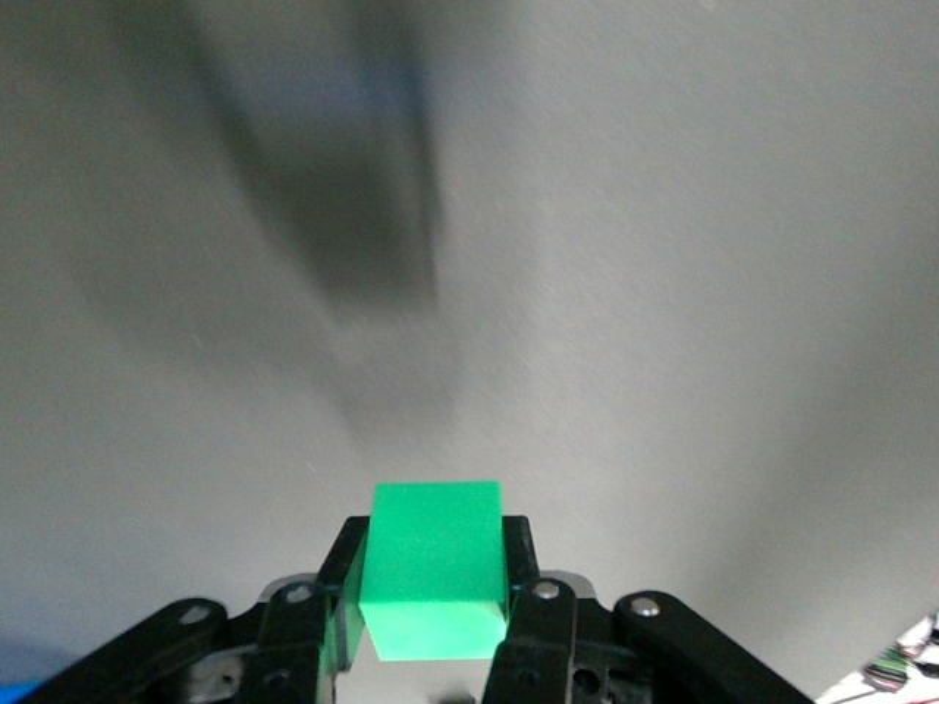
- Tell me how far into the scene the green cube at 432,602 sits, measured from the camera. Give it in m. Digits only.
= 0.129
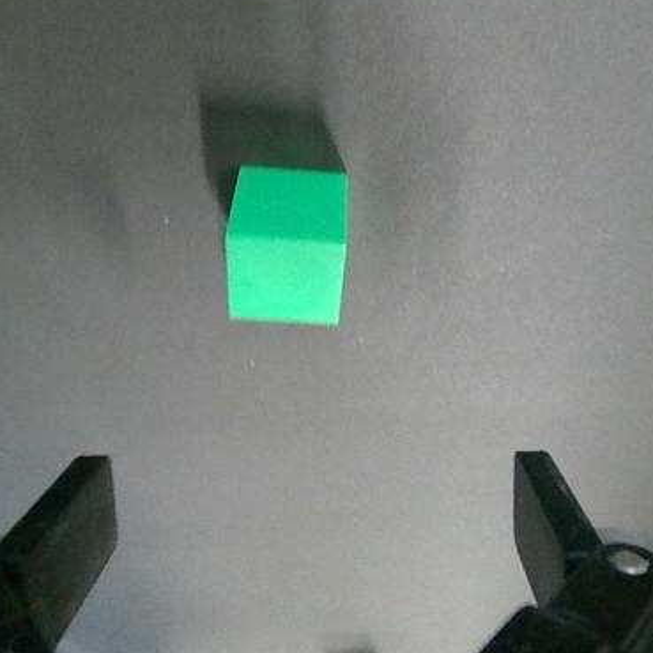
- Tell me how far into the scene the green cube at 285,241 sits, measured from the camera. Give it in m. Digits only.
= 0.196
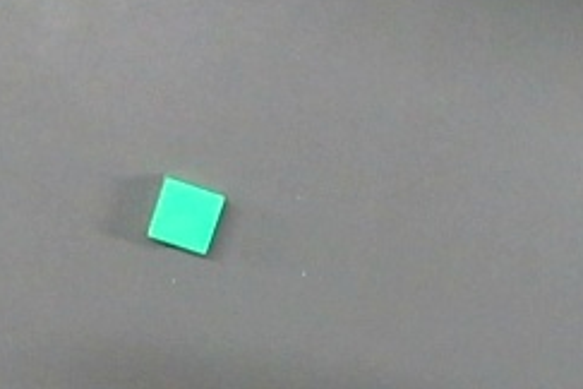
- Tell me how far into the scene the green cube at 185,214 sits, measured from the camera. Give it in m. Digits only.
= 0.530
